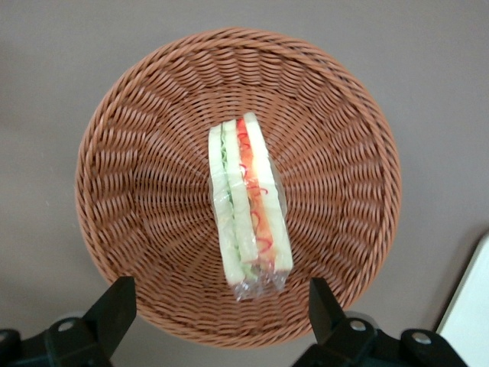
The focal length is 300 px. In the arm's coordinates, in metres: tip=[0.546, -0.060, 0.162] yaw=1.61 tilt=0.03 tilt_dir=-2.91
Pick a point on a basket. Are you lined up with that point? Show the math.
Basket: pixel (145, 209)
Spot straight below the gripper: (228, 258)
Offset right in the picture ~ -0.094 m
Offset up in the picture ~ 0.010 m
Picture right, in the arm's axes = (cos(yaw), sin(yaw)) = (cos(1.61), sin(1.61)) = (-0.039, 0.999)
Picture up, in the arm's axes = (-sin(yaw), cos(yaw)) = (-0.999, -0.039)
Move = offset right * picture right + offset up * picture up = -0.094 * (-0.039, 0.999) + 0.010 * (-0.999, -0.039) = (-0.006, -0.094) m
New position = tip + move = (0.546, -0.060) + (-0.006, -0.094) = (0.540, -0.154) m
Length of the move = sqrt((-0.006)**2 + (-0.094)**2) = 0.094 m
Lined up (within 0.02 m)? 0.094 >= 0.02, so no
